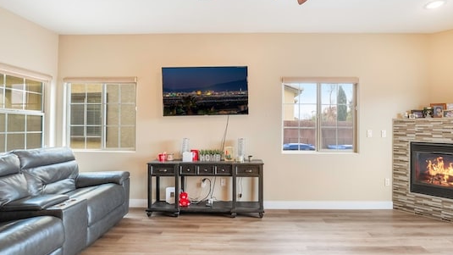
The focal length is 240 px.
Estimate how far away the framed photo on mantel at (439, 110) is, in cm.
355.7
